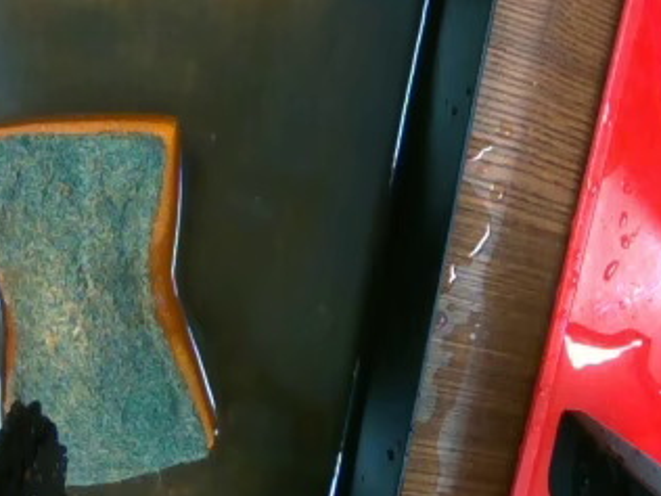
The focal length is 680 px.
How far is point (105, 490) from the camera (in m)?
0.20
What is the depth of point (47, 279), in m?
0.17
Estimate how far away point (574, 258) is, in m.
0.23
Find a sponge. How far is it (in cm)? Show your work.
Position in the image: (70, 183)
Edge pixels: (62, 120), (108, 481)
Apparent size = sqrt((108 - 62)**2 + (481 - 120)**2) = 364 px
Actual size ~ 9.5 cm
Distance from the camera = focal length * actual size / apparent size = 680 * 9.5 / 364 = 17.7 cm
